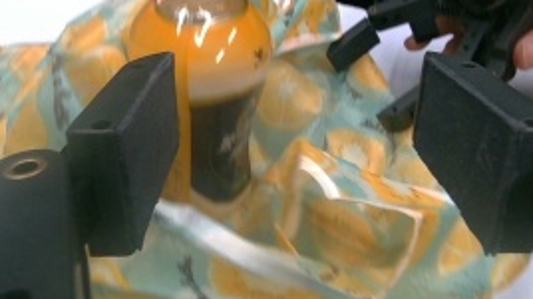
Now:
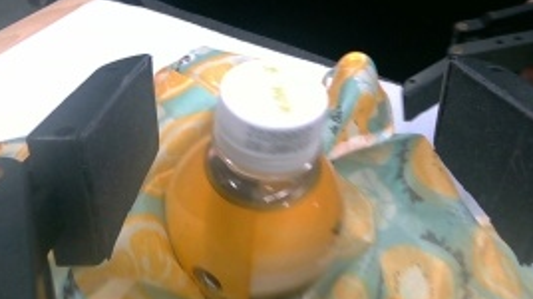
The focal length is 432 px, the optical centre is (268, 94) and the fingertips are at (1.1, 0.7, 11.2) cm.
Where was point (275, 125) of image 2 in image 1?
out of view
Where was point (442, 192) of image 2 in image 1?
[377, 88]
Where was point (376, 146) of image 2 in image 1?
[324, 44]
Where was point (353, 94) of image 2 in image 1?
out of view
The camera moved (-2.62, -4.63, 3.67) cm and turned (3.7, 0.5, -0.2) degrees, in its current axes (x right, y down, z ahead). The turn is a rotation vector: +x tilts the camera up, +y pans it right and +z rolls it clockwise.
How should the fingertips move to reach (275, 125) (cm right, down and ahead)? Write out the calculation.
Same point in image 1: out of view, so can't triangulate
Depth by eye ~ 10.8 cm
Right of the camera = (x - centre x) * depth / focal length = (275 - 268) * 10.8 / 432 = 0.2 cm
Down from the camera = (y - centre y) * depth / focal length = (125 - 94) * 10.8 / 432 = 0.8 cm
Offset = (right, down, depth) - fingertips = (0.2, 0.8, 10.8) - (1.1, 0.7, 11.2) = (-0.9, 0.1, -0.4) cm
Between the fingers? yes
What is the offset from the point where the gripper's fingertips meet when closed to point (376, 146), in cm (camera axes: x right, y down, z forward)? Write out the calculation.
Same point in image 1: (324, 44)
Lens distortion: small
Without the rotation = (324, 44) rotated by (-3.7, -0.5, 0.2) degrees = (320, 72)
Disparity in y = 72 - 146 = -74 px
Pixels from centre = 72 - 94 = -22 px
Depth = (focal length * move down - pixels from centre * move ahead) / disparity = (432 * (-4.63) - (-22) * 3.67) / (-74) = (-2000.16 - (-80.74)) / (-74) = -1919.42 / (-74) = 25.9 cm
Right of the camera = (x - centre x) * depth / focal length = (376 - 268) * 25.9 / 432 = 6.5 cm
Down from the camera = (y - centre y) * depth / focal length = (146 - 94) * 25.9 / 432 = 3.1 cm
Offset = (right, down, depth) - fingertips = (6.5, 3.1, 25.9) - (1.1, 0.7, 11.2) = (5.4, 2.4, 14.7) cm
Between the fingers? no
